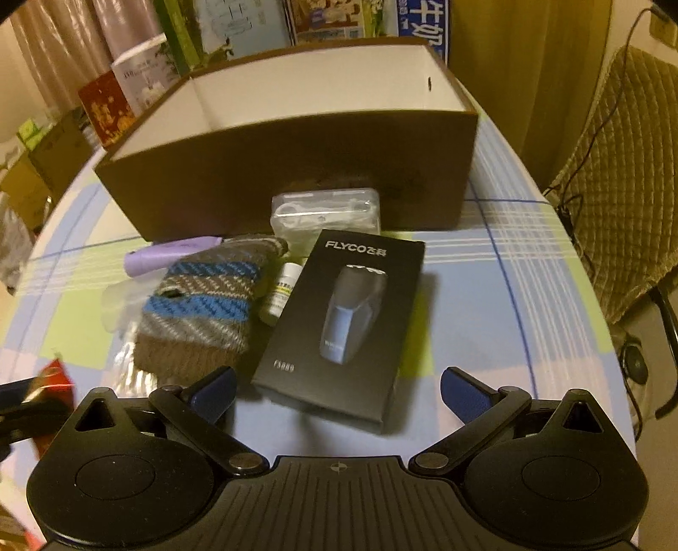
Where would you grab the knit pouch, its left or right side, to pull it out toward the nearest side edge of the image?
Answer: Left
To get the knit pouch out of the picture by the longest sideways route, do I slide it left or right?
Answer: Right
